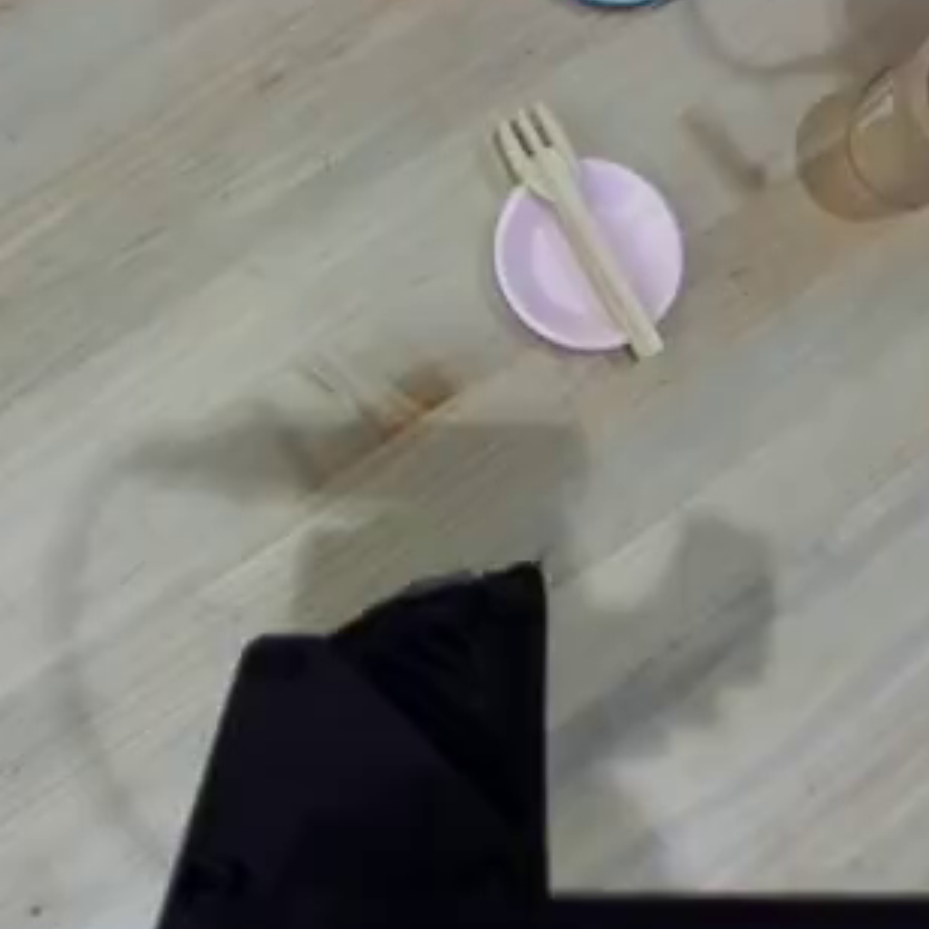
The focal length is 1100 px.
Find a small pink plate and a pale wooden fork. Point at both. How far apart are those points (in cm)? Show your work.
Small pink plate: at (544, 285), depth ≈ 45.5 cm
Pale wooden fork: at (538, 152), depth ≈ 45.1 cm
Difference in the image plane ≈ 5.4 cm
Depth difference = 45.5 - 45.1 = 0.4 cm
Distance = sqrt(difference in the image plane^2 + depth difference^2) = sqrt(5.4^2 + 0.4^2) = 5.4 cm
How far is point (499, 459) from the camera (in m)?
0.456
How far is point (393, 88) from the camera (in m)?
0.452
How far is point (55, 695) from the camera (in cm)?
42.5
